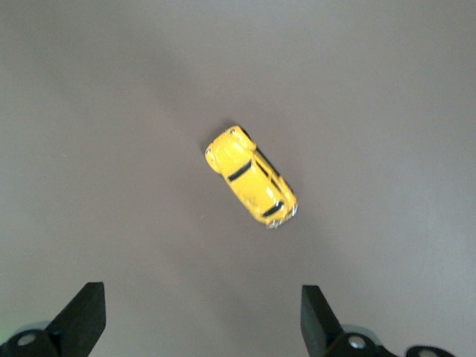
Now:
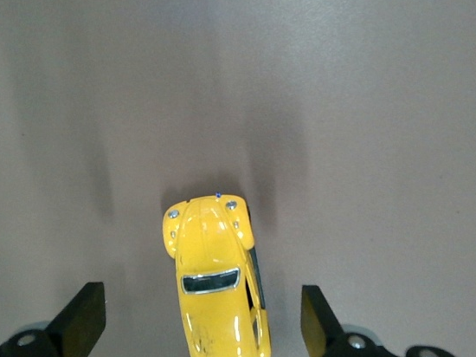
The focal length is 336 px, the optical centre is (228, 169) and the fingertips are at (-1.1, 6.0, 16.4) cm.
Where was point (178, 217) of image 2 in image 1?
[211, 151]
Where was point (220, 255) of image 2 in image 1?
[239, 157]
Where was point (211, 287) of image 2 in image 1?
[241, 173]
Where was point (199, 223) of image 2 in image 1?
[222, 149]
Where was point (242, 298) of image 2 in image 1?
[260, 172]
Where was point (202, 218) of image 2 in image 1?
[223, 146]
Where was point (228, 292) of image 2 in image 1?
[250, 171]
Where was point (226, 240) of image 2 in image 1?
[238, 150]
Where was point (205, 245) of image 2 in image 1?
[230, 157]
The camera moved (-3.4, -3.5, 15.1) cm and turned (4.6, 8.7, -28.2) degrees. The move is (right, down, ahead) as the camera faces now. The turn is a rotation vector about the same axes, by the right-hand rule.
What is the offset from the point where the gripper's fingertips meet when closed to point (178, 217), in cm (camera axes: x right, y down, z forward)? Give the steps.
In image 1: (211, 151)
Lens distortion: small
Without the rotation = (211, 151) rotated by (-4.6, -8.7, 28.2) degrees = (165, 158)
Parallax in y = 158 - 217 = -59 px
Pixels from centre = 158 - 169 = -11 px
Depth = (focal length * move down - pixels from centre * move ahead) / parallax = (336 * (-3.5) - (-11) * 15.1) / (-59) = (-1176 - (-166.1)) / (-59) = -1009.9 / (-59) = 17.1 cm
Right of the camera = (x - centre x) * depth / focal length = (178 - 228) * 17.1 / 336 = -2.5 cm
Down from the camera = (y - centre y) * depth / focal length = (217 - 169) * 17.1 / 336 = 2.4 cm
From the fingertips = (right, down, depth) - fingertips = (-2.5, 2.4, 17.1) - (-1.1, 6.0, 16.4) = (-1.4, -3.6, 0.7) cm
Between the fingers? no
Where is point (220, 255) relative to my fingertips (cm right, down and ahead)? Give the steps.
In image 1: (239, 157)
Lens distortion: small
Without the rotation = (239, 157) rotated by (-4.6, -8.7, 28.2) degrees = (188, 177)
Parallax in y = 177 - 255 = -78 px
Pixels from centre = 177 - 169 = 8 px
Depth = (focal length * move down - pixels from centre * move ahead) / parallax = (336 * (-3.5) - 8 * 15.1) / (-78) = (-1176 - 120.8) / (-78) = -1296.8 / (-78) = 16.6 cm
Right of the camera = (x - centre x) * depth / focal length = (220 - 228) * 16.6 / 336 = -0.4 cm
Down from the camera = (y - centre y) * depth / focal length = (255 - 169) * 16.6 / 336 = 4.2 cm
From the fingertips = (right, down, depth) - fingertips = (-0.4, 4.2, 16.6) - (-1.1, 6.0, 16.4) = (0.7, -1.8, 0.2) cm
Between the fingers? maybe
